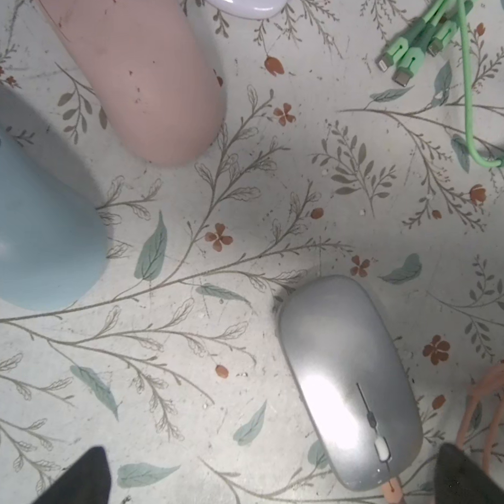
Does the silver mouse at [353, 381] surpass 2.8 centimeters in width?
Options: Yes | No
Yes

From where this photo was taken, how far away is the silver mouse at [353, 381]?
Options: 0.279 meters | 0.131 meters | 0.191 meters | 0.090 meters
0.191 meters

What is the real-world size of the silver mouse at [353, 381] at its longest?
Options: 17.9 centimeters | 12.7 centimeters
12.7 centimeters

